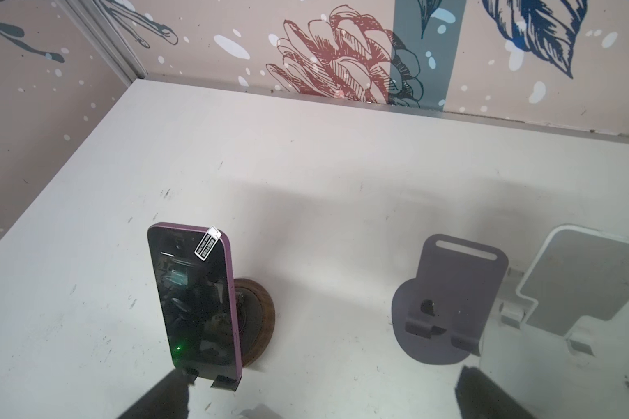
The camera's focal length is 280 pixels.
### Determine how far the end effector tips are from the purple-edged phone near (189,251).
approx. 170 millimetres

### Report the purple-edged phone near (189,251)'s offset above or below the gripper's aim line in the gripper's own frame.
down: 29 millimetres

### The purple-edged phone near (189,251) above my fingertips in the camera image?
yes

